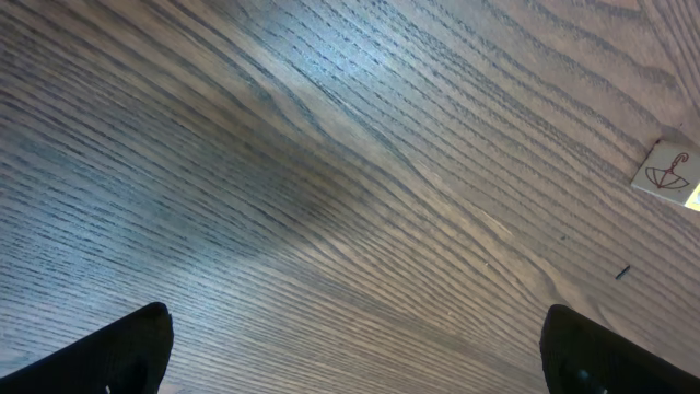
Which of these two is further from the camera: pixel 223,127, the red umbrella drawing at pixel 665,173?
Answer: red umbrella drawing at pixel 665,173
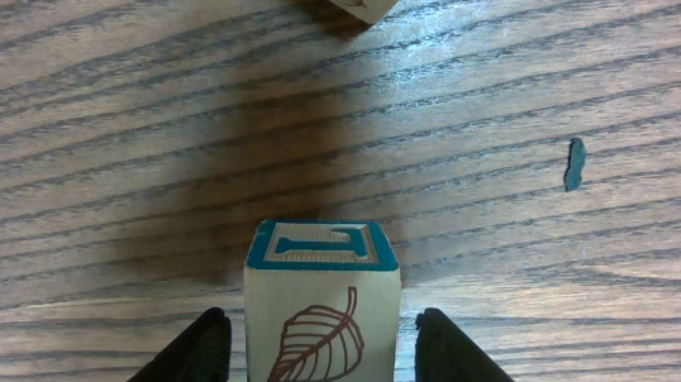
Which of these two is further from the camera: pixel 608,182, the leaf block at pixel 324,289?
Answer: pixel 608,182
